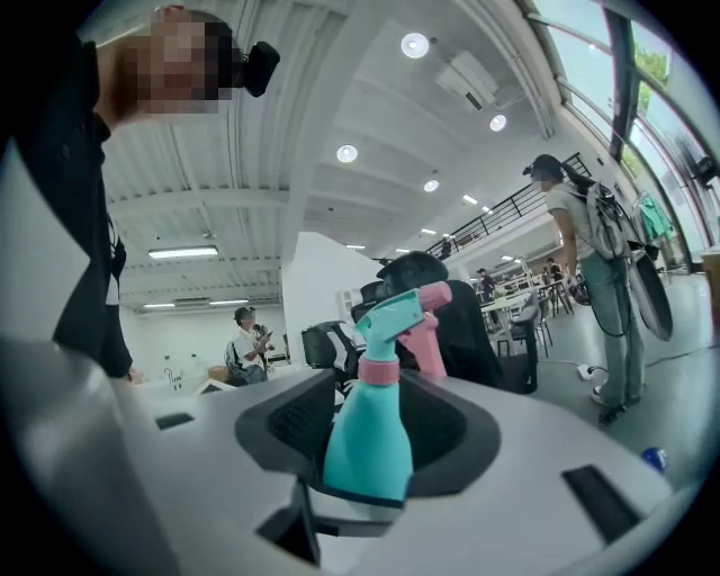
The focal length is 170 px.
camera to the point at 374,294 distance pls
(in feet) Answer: Approx. 4.1 feet
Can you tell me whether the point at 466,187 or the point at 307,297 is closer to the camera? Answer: The point at 307,297
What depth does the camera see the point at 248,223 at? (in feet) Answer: Approx. 7.1 feet
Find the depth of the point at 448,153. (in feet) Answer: Approx. 12.1 feet
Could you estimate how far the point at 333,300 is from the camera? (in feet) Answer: Approx. 11.6 feet
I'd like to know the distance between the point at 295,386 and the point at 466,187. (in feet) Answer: Approx. 19.9 feet
